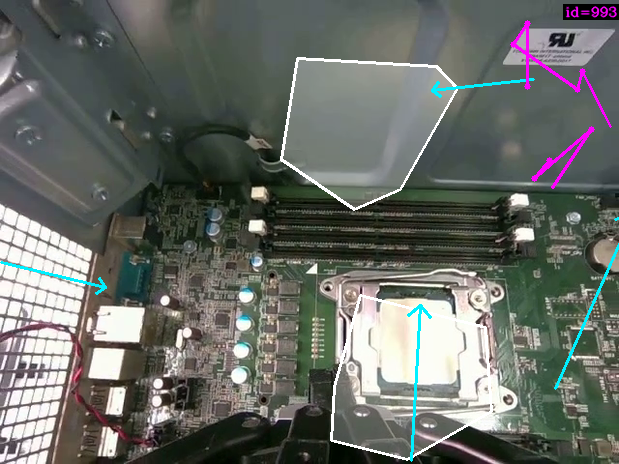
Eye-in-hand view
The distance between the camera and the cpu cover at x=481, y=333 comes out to 20.2 cm.
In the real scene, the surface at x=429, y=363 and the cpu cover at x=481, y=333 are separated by 3.3 cm, point to point.
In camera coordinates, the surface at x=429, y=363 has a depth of 19.5 cm.
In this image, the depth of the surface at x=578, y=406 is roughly 19.5 cm.
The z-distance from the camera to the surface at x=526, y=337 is 20.6 cm.
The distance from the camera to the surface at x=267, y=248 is 21.1 cm.
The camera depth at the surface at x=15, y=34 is 10.4 cm.
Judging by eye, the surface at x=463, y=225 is 22.4 cm from the camera.
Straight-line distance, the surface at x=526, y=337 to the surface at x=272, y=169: 16.8 cm.
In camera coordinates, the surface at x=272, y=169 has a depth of 22.2 cm.
